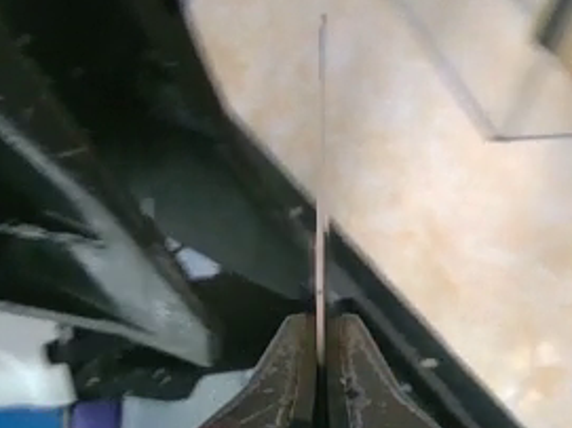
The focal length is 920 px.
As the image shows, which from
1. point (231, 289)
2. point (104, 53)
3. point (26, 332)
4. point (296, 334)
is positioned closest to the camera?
point (296, 334)

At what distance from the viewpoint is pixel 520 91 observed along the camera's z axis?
38.1 cm

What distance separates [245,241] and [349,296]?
0.992ft

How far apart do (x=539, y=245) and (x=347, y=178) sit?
16.7 centimetres

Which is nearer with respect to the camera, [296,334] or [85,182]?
[296,334]

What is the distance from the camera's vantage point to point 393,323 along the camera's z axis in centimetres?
48.7

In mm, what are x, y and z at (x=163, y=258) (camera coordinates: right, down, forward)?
(-27, 10, 206)

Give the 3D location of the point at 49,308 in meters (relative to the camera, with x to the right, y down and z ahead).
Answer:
(-0.057, 0.023, 0.227)

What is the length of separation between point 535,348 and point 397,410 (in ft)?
0.992

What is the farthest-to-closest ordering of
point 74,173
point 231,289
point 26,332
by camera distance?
point 231,289 > point 26,332 > point 74,173

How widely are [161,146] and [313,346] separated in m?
0.126

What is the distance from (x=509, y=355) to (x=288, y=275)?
0.203 metres

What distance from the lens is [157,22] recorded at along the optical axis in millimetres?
231

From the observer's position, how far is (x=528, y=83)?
37.7 centimetres

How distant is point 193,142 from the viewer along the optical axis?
232 millimetres

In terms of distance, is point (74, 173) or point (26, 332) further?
point (26, 332)

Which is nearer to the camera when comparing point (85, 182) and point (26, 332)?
point (85, 182)

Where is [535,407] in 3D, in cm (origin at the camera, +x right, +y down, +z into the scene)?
(10.8, 8.4, 38.7)

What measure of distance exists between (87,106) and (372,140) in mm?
268

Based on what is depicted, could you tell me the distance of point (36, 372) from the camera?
1.658 feet

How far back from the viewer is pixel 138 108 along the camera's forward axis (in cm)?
23.9

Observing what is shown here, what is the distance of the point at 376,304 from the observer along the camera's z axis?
50.5 cm

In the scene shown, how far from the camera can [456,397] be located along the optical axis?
440 millimetres
